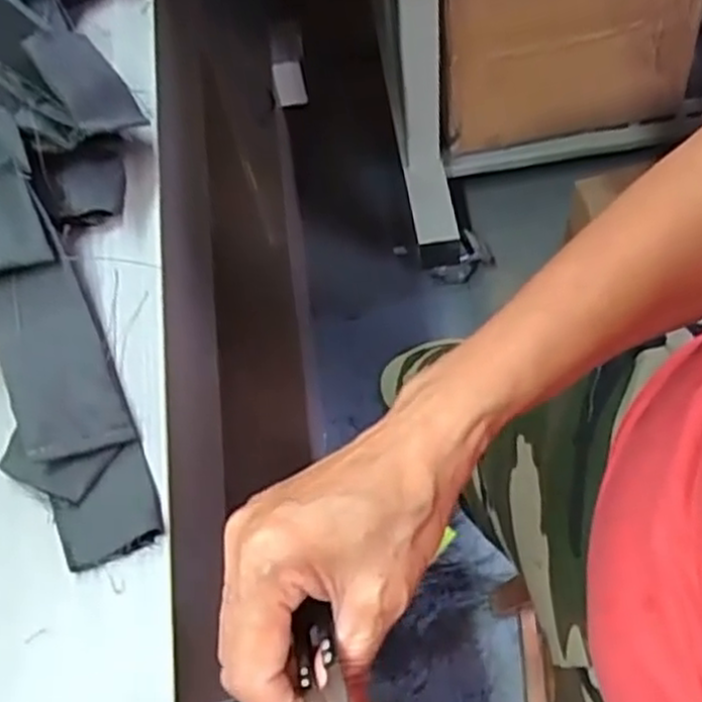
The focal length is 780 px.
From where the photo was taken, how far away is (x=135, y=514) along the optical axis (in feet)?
1.179

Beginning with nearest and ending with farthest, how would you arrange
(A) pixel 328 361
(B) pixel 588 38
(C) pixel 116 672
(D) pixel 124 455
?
(C) pixel 116 672
(D) pixel 124 455
(B) pixel 588 38
(A) pixel 328 361

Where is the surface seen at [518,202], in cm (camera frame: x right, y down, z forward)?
(27.8, -24.0, 129.0)

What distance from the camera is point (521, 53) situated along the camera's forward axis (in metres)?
1.066

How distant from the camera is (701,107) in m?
1.212

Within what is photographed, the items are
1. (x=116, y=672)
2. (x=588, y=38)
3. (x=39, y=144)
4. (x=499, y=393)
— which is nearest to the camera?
(x=499, y=393)

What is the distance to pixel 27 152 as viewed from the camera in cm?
42.2

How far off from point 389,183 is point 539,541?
3.258 ft

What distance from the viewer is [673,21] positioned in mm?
1101

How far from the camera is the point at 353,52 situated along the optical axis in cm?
123.5

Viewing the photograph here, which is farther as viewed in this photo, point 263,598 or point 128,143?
point 128,143

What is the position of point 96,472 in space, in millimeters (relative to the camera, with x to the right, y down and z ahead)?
(-116, 57, 371)

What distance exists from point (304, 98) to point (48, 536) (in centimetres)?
98.8

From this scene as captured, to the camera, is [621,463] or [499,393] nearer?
[499,393]

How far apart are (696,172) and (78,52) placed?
0.315m

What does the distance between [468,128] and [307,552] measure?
99.7 centimetres

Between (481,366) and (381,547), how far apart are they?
85 millimetres

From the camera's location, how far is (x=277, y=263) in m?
1.028

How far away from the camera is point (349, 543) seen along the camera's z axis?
265mm

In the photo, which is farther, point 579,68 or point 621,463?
point 579,68

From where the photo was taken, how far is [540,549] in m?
0.451

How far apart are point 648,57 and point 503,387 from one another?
1.002 meters

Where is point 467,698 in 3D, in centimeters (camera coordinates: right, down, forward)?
(15.4, 46.4, 98.1)
